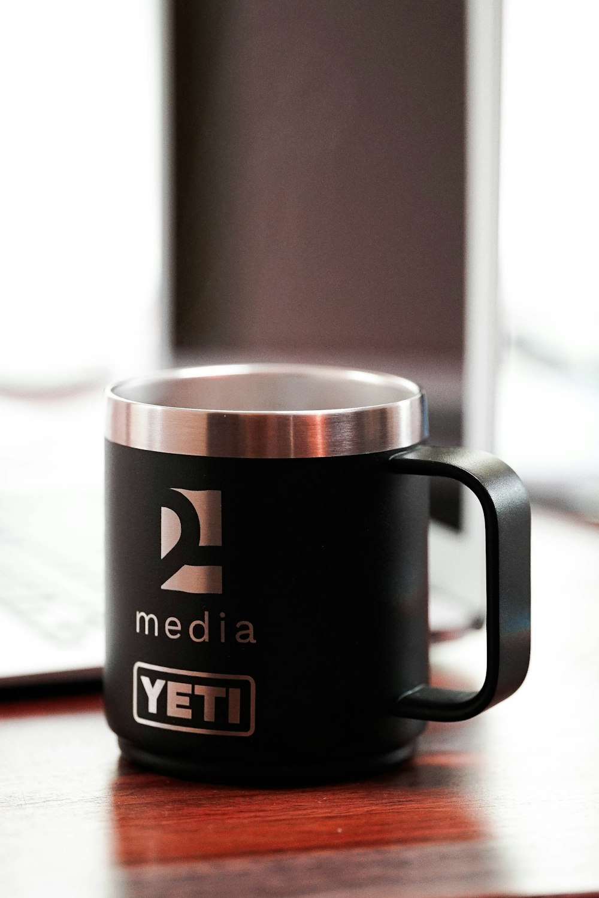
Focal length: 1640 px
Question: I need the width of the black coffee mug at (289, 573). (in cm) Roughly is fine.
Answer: About 12 cm, judging by the image.

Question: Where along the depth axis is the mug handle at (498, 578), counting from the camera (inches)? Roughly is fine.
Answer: Somewhere near 17 in.

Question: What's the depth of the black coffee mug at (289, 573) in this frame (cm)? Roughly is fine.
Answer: Around 45 cm.

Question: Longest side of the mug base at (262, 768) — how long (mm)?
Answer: around 79 mm

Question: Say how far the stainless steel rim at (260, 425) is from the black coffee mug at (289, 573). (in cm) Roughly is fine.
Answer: 4 cm

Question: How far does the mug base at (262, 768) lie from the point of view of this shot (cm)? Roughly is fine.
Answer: It's roughly 45 cm from the lens.

